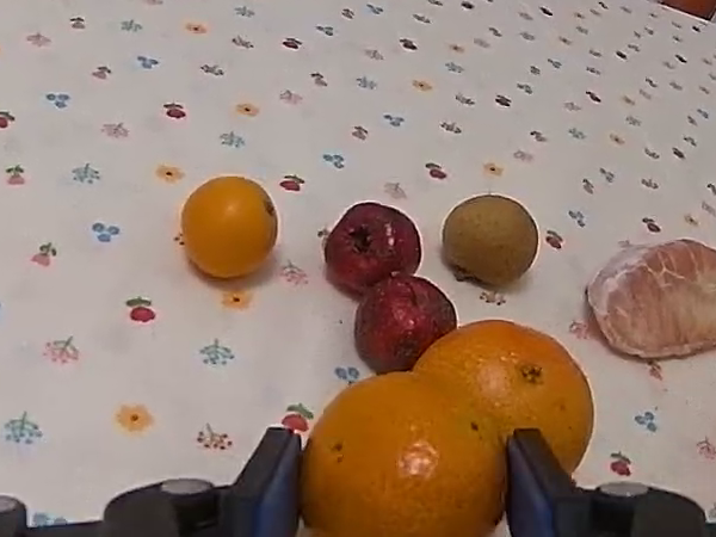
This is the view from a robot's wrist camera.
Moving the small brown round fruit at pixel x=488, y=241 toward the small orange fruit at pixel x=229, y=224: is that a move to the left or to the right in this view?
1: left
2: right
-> 1
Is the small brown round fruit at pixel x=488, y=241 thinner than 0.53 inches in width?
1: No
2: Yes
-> 1
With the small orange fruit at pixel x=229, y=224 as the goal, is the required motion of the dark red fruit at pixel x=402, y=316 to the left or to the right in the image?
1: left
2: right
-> 1
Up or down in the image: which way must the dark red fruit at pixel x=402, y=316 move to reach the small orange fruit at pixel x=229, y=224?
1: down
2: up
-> 2
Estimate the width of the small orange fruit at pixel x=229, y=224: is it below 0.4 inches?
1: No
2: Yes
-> 1
